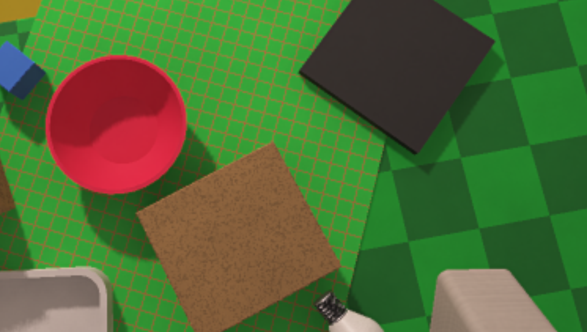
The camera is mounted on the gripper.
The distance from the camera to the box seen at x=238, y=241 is 38.8 centimeters.
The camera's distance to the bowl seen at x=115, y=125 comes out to 41.4 centimeters.
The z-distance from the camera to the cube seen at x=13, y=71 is 38.7 centimeters.
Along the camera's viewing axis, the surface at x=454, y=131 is 44.6 centimeters out.
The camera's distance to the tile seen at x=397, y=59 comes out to 43.6 centimeters.
